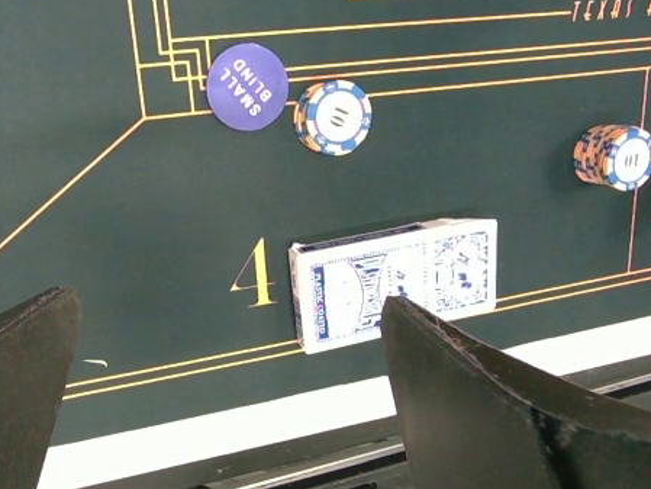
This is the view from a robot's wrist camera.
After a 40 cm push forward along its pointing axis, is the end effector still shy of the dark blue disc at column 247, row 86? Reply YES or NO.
NO
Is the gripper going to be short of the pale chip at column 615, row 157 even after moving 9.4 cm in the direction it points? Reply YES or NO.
YES
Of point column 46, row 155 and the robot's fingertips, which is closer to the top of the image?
point column 46, row 155
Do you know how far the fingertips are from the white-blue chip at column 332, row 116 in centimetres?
20.3
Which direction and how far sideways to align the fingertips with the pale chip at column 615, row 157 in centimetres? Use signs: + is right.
24.0
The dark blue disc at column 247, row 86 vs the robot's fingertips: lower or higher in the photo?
higher
